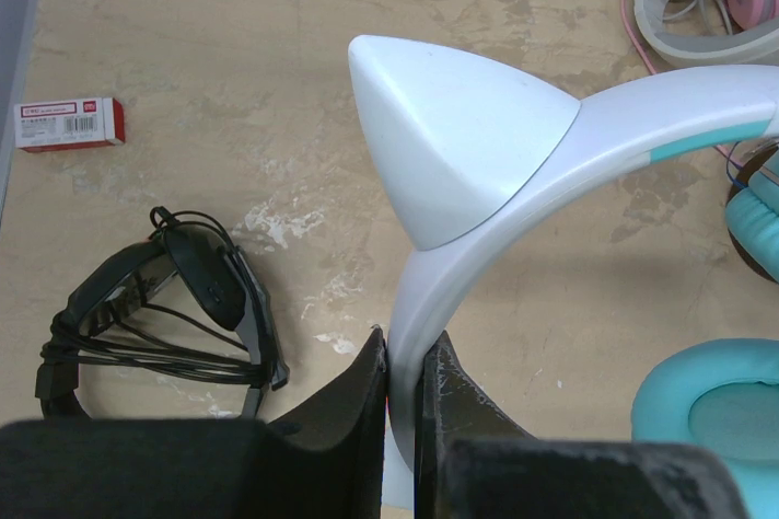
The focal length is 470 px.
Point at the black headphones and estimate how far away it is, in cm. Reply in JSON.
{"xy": [190, 251], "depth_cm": 32.8}
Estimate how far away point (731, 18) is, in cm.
45.9
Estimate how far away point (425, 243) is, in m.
0.108
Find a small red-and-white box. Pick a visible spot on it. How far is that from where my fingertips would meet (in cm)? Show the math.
Where the fingertips would meet: at (416, 340), depth ≈ 14.8 cm
Small red-and-white box: at (78, 124), depth ≈ 38.8 cm
Ahead = object depth - fingertip depth = 38.8 - 14.8 = 24.0 cm
Right of the fingertips ≈ -29.6 cm
Down from the fingertips ≈ -13.9 cm
Distance = sqrt(ahead^2 + right^2 + down^2) = sqrt(24.0^2 + (-29.6)^2 + (-13.9)^2) = 40.6 cm
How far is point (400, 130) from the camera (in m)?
0.097
